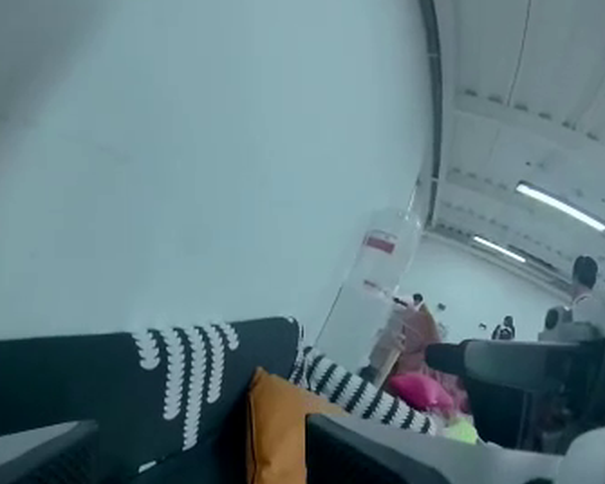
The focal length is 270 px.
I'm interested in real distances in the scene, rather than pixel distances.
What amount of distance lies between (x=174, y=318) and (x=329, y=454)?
46.5 cm

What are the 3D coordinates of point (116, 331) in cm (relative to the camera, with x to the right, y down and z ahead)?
(-28.4, 13.7, 34.1)

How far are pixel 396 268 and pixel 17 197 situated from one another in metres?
1.467

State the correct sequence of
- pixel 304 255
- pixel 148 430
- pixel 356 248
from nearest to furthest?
pixel 148 430 < pixel 304 255 < pixel 356 248

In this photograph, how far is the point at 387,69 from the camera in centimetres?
114.8

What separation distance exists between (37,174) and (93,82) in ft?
0.421

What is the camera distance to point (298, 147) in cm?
68.4

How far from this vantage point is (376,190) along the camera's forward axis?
1425mm

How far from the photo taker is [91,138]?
255 mm

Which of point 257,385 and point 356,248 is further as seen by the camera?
point 356,248

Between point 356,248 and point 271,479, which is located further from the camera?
point 356,248

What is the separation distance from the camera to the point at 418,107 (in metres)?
1.828

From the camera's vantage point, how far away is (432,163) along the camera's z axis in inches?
130.11

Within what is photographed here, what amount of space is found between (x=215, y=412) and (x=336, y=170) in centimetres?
79.0

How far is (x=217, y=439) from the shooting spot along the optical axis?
1.581 feet

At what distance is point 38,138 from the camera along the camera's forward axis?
0.199 m

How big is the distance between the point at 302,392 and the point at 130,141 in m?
0.641

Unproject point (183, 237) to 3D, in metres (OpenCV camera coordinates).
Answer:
(-0.197, -0.012, 0.432)

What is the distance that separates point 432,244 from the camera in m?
5.464

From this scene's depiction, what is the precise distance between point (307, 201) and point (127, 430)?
707 mm

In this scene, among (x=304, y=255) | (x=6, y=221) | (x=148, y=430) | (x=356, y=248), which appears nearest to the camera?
(x=6, y=221)

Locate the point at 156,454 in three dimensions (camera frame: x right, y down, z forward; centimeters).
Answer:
(-23.5, 38.0, 34.5)

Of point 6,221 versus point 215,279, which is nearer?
point 6,221
